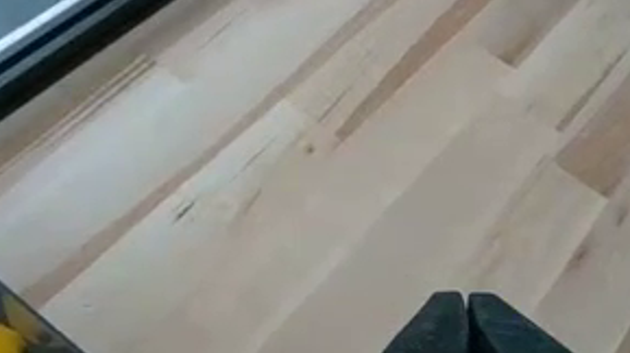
Operator: At what distance from the camera does point 195,123 appear (centimeters)?
Robot: ~39.4 cm
Operator: How far from the camera would you say point 212,323 is (centimeters)?
Robot: ~33.3 cm
Operator: quick q: point 197,72 under 20 cm from the cam? (yes/no)
Robot: No
